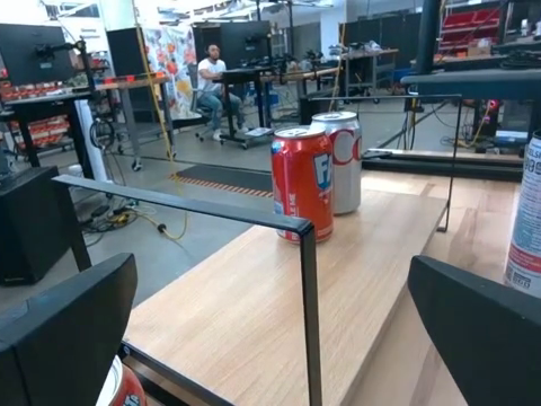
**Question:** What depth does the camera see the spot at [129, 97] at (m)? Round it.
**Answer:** about 4.09 m

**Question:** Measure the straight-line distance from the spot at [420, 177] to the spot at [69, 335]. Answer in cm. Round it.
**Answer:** about 70 cm

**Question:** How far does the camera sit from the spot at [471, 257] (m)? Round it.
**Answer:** about 0.43 m

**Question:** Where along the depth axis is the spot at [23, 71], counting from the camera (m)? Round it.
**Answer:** about 2.32 m

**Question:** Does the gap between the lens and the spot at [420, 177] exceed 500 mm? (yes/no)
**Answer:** yes

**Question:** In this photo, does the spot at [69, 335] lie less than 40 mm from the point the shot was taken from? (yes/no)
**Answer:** no

